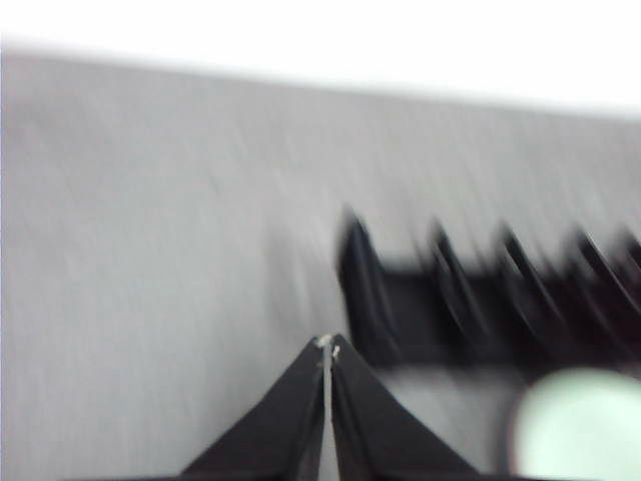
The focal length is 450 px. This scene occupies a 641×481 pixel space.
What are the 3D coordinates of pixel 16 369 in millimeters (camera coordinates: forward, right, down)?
(342, -234, 96)

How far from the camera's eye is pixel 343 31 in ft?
2.234

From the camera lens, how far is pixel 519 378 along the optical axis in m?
0.406

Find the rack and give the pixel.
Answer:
[481, 312]

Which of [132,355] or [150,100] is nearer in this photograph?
[132,355]

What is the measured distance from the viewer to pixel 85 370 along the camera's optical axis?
35.0 cm

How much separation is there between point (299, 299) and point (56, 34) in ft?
1.842

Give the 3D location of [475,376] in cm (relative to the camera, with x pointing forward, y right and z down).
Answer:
(40.0, 12.9, 11.9)

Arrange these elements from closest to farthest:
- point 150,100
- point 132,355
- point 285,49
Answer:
point 132,355, point 150,100, point 285,49

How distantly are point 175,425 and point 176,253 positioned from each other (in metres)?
0.169

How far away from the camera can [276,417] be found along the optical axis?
8.2 centimetres

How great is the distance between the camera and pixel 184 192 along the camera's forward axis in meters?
0.503

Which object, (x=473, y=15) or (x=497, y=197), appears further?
(x=473, y=15)

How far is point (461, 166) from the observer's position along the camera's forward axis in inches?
24.51

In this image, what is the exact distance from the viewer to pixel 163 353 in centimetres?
37.0

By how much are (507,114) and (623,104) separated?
0.771ft

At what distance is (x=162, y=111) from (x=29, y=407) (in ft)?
1.311

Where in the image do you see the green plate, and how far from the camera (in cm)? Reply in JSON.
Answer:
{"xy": [581, 426], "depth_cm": 37.6}

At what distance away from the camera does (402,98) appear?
71.6 centimetres
